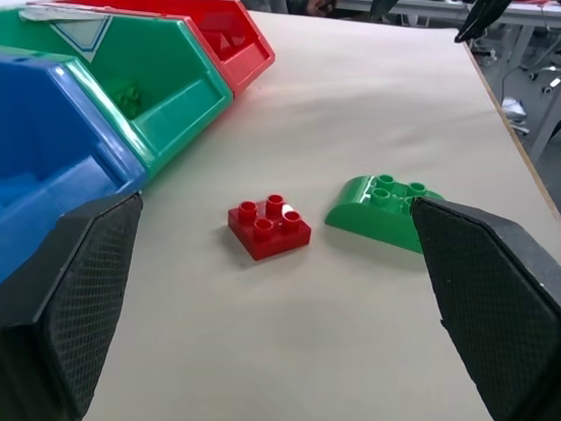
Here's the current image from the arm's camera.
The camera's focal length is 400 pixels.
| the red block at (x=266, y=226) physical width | 1.3 inches |
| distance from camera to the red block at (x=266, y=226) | 7.5 inches |
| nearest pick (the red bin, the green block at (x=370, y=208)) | the green block |
